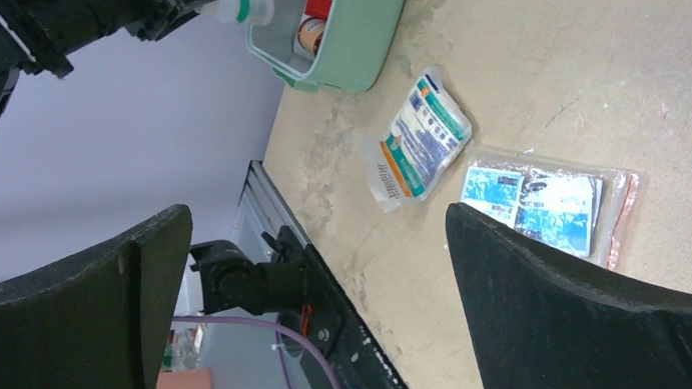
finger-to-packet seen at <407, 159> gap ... 28.6 centimeters
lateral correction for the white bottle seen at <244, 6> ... left
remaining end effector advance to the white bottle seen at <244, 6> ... 39.4 centimeters
